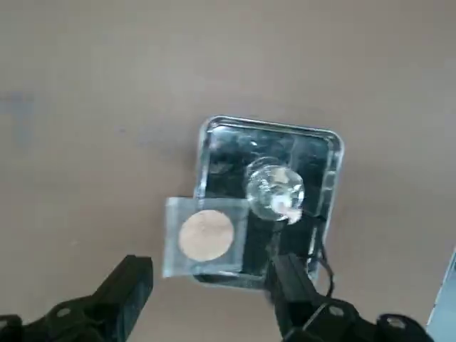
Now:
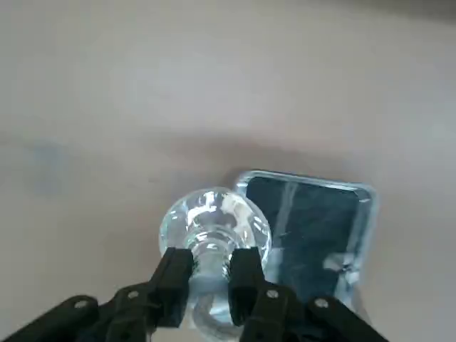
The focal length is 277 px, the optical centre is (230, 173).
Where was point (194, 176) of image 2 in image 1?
[164, 123]
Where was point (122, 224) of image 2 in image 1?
[95, 172]
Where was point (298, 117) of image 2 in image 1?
[264, 62]
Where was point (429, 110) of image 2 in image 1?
[396, 53]
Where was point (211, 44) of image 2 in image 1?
out of view
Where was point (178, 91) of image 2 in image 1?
[146, 37]
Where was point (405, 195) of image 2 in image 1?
[375, 142]
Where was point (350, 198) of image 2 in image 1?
[319, 145]
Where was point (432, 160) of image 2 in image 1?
[401, 106]
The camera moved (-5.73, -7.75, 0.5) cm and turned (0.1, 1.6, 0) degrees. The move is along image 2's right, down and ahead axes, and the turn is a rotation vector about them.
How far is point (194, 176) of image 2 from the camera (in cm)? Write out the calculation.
Match in image 1: (164, 123)
Lens distortion: small
Corrected for the turn = (164, 123) rotated by (-0.1, -1.6, 0) degrees = (156, 123)
Disparity in y = 123 - 176 = -53 px
Pixels from centre = 123 - 173 = -50 px
Depth = (focal length * move down - pixels from centre * move ahead) / disparity = (277 * (-7.75) - (-50) * 0.5) / (-53) = (-2146.75 - (-25)) / (-53) = -2121.75 / (-53) = 40.0 cm
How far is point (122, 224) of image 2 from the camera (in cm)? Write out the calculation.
Match in image 1: (95, 172)
Lens distortion: small
Corrected for the turn = (95, 172) rotated by (-0.1, -1.6, 0) degrees = (85, 172)
Disparity in y = 172 - 224 = -52 px
Pixels from centre = 172 - 173 = -1 px
Depth = (focal length * move down - pixels from centre * move ahead) / disparity = (277 * (-7.75) - (-1) * 0.5) / (-52) = (-2146.75 - (-0.5)) / (-52) = -2146.25 / (-52) = 41.3 cm
